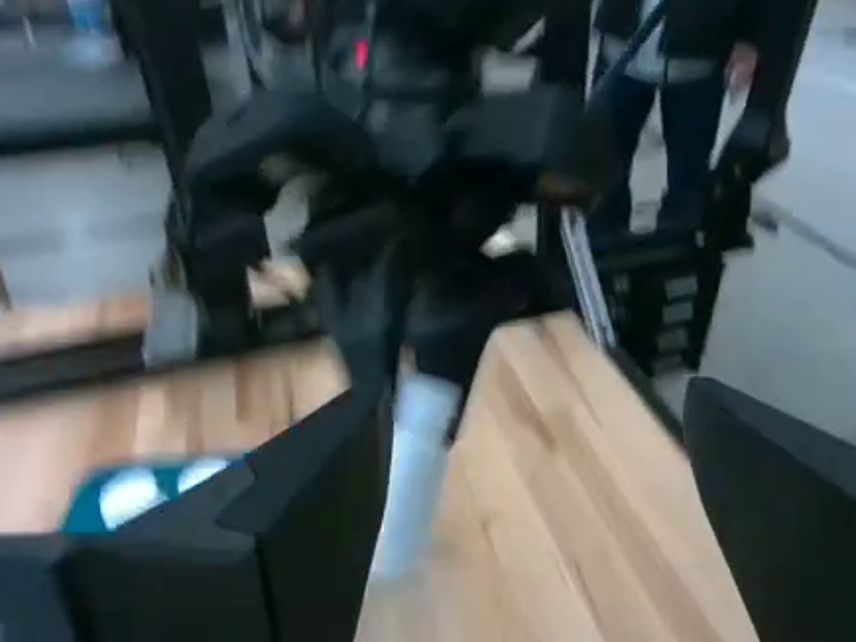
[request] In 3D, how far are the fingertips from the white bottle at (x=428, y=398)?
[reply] roughly 167mm
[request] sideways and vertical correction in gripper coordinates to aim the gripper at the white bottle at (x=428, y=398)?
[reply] 34mm to the left, then 79mm down
